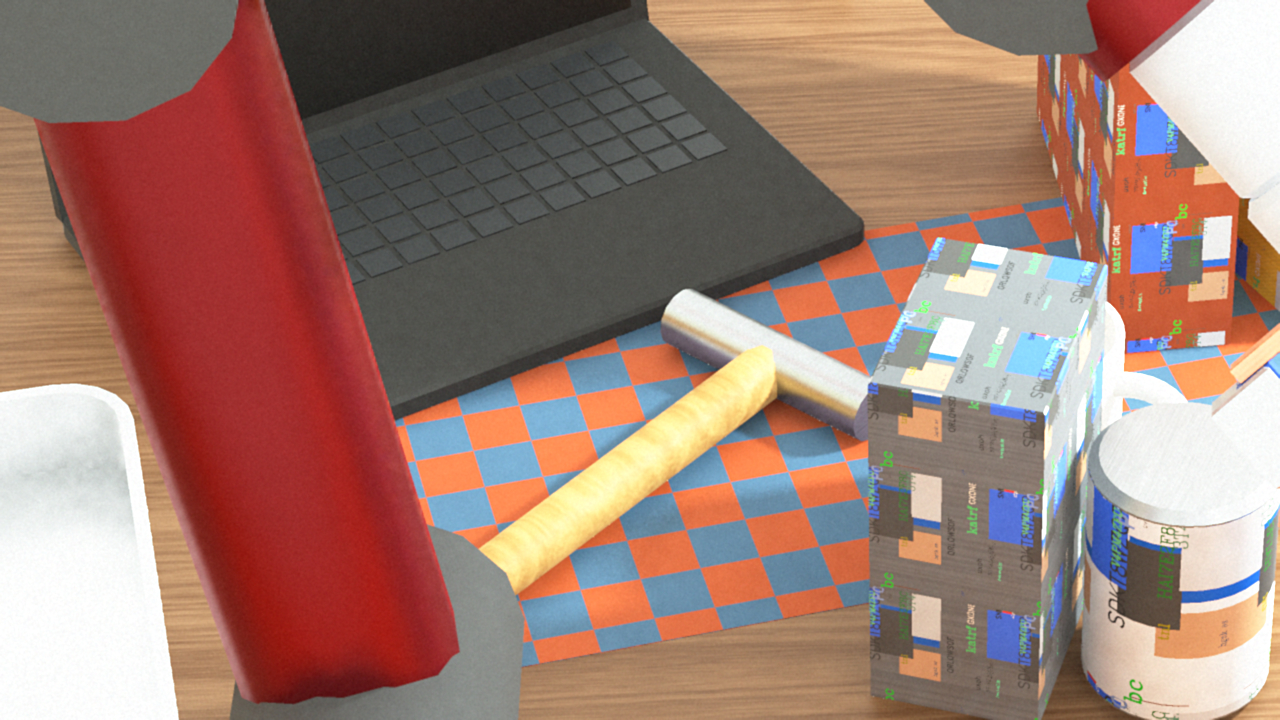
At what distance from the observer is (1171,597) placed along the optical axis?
150.7cm

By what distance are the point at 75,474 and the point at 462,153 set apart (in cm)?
27.0

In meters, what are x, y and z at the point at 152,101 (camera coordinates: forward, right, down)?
(1.096, -0.135, -0.072)

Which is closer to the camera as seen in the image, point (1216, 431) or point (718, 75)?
point (1216, 431)

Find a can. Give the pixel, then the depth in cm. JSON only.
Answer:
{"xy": [1176, 567], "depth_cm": 149.8}

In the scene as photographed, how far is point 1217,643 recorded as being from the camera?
4.996ft

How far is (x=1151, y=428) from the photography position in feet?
5.003

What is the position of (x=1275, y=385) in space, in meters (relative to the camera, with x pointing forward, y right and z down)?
(1.230, 0.198, 0.008)

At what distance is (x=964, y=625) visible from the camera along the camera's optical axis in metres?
1.532

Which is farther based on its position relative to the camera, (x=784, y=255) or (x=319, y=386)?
(x=784, y=255)

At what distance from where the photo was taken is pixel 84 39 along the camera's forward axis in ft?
3.556

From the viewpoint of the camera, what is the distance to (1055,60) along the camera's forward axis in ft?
5.965

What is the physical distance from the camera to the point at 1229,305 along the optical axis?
5.671ft

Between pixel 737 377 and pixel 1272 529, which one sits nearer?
pixel 1272 529

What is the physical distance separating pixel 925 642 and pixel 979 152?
0.389 meters

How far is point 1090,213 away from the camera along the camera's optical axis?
1756 mm

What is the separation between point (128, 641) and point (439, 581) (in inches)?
14.71

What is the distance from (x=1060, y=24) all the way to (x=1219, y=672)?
0.404m
